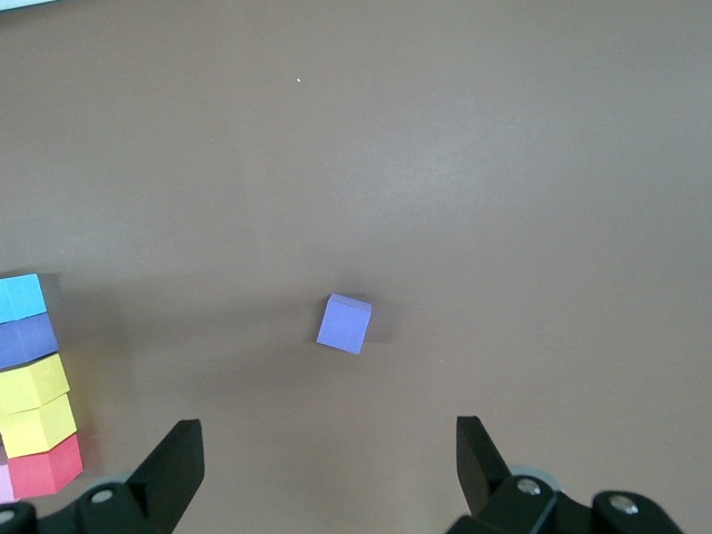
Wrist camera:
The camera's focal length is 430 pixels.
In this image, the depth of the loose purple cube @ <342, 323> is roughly 57.3 centimetres.
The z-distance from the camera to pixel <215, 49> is 59.4 centimetres.
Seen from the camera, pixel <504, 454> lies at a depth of 64.4 centimetres.
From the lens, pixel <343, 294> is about 62.6 centimetres away.
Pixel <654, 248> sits 60.2 centimetres from the camera.
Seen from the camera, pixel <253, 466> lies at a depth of 66.0 centimetres.
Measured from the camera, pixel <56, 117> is 61.3 centimetres away.
